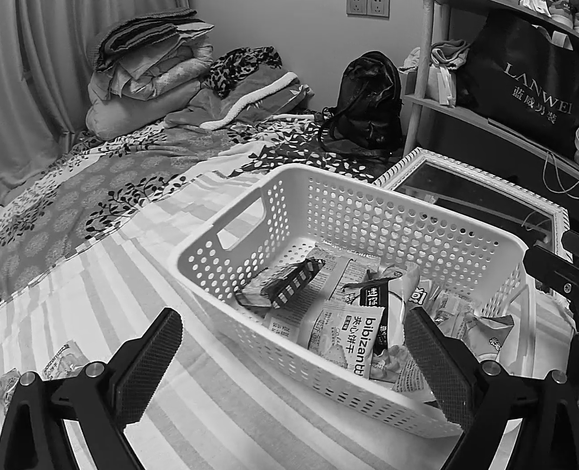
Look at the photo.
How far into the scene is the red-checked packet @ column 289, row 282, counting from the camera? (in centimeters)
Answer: about 21.0 cm
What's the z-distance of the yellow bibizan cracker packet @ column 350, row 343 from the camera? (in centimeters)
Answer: about 19.9 cm
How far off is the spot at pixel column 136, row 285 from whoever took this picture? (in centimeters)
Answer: about 34.0 cm
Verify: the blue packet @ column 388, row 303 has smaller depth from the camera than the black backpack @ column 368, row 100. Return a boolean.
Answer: true
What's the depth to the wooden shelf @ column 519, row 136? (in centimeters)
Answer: about 44.2 cm
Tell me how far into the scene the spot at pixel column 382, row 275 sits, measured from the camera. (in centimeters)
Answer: about 28.6 cm
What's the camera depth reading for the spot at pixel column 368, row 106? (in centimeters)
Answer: about 73.1 cm
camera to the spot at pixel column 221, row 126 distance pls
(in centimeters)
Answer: about 99.1 cm
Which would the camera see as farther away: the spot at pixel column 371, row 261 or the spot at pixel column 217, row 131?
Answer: the spot at pixel column 217, row 131
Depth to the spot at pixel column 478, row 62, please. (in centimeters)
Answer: about 45.1 cm
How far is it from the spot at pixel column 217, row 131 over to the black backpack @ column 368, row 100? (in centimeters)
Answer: about 56.4 cm
